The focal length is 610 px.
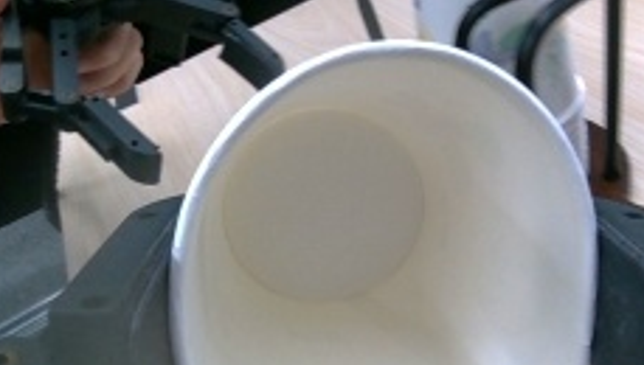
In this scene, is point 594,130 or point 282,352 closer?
point 282,352

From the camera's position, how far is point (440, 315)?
12.7cm

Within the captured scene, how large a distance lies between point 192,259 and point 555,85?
0.205 metres

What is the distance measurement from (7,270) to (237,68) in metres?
1.520

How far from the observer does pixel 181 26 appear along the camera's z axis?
0.308 metres

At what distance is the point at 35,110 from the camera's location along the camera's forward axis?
0.834 feet

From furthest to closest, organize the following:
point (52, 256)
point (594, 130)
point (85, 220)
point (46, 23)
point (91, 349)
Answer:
1. point (52, 256)
2. point (85, 220)
3. point (594, 130)
4. point (46, 23)
5. point (91, 349)

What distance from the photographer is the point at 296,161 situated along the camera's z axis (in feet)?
0.480

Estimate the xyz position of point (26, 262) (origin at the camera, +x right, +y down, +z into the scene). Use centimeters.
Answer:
(-76.8, 20.9, 159.3)

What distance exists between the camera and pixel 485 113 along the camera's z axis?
9.1 cm

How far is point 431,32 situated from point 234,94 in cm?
26.5

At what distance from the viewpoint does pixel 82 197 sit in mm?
439

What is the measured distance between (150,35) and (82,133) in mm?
86

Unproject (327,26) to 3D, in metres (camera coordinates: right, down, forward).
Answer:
(0.005, -0.135, 0.532)

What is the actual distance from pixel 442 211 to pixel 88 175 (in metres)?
0.382

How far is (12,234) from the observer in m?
1.727

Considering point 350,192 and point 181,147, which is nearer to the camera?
point 350,192

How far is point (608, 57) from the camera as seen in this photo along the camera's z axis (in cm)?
24.5

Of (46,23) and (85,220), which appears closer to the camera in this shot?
(46,23)

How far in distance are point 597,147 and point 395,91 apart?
239mm

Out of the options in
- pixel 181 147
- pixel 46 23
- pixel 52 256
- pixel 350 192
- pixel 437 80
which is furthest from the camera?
pixel 52 256

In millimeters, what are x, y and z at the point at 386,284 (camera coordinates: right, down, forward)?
(16, 26, 154)

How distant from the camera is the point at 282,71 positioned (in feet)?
0.997
